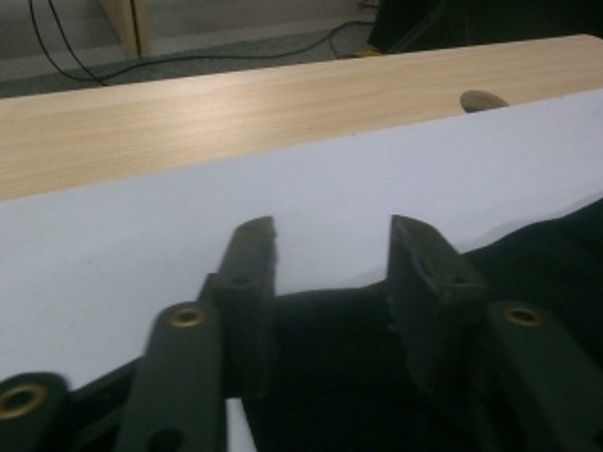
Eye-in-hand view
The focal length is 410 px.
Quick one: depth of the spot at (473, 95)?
about 34.9 cm
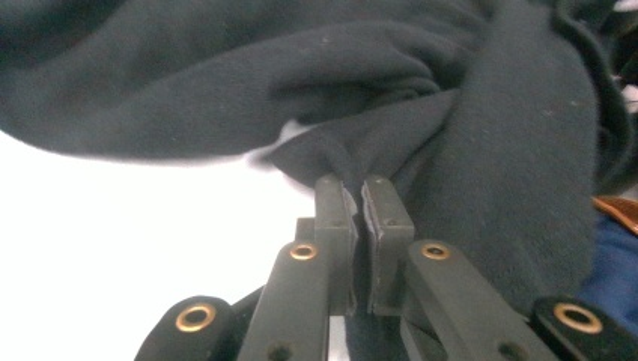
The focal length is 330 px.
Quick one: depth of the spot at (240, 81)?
about 13.2 cm
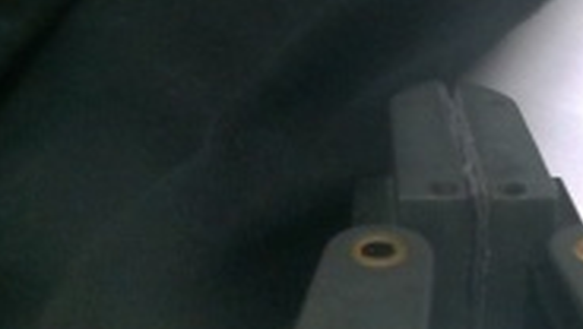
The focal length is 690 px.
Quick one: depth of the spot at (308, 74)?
about 10.9 cm
